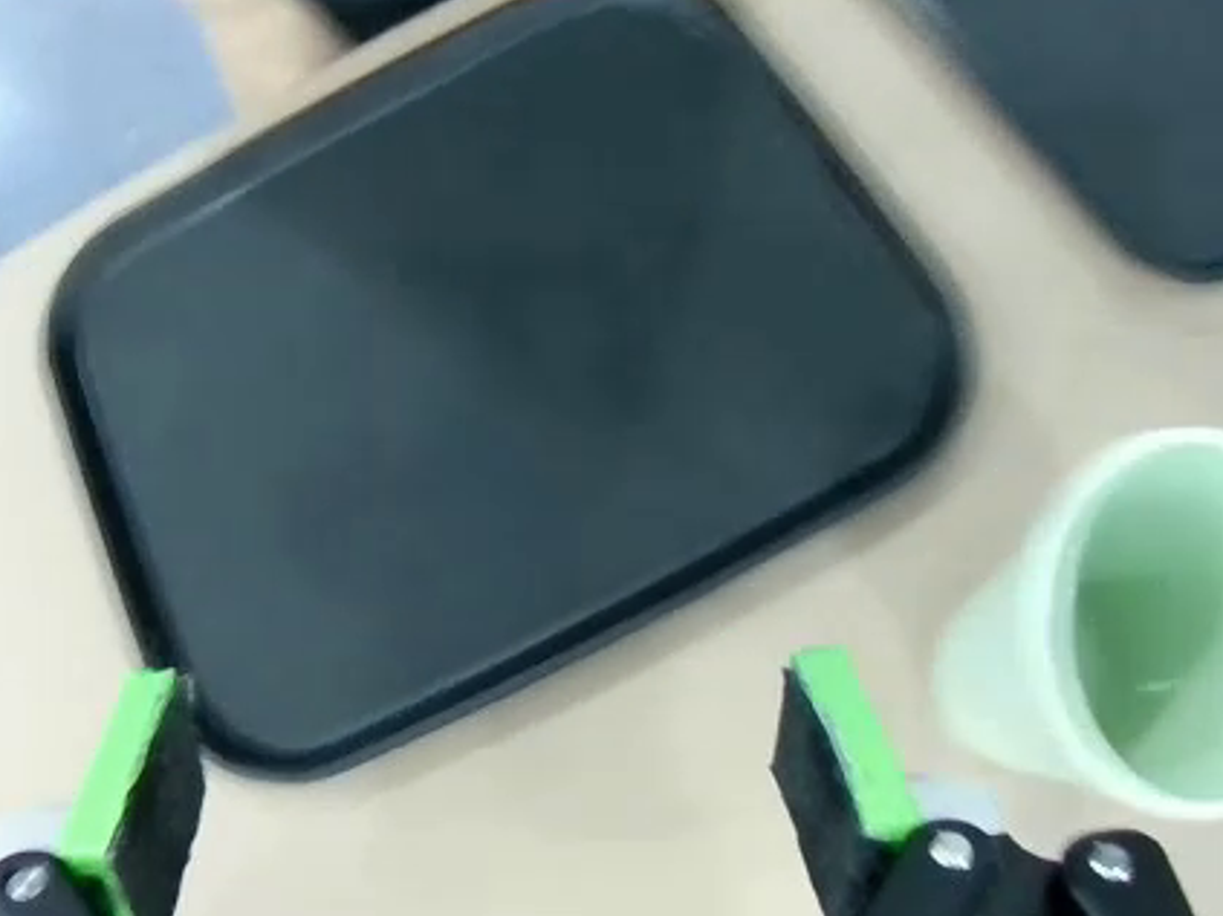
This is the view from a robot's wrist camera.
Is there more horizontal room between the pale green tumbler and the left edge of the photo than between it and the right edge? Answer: yes
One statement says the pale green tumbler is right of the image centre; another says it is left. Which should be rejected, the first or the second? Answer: the second
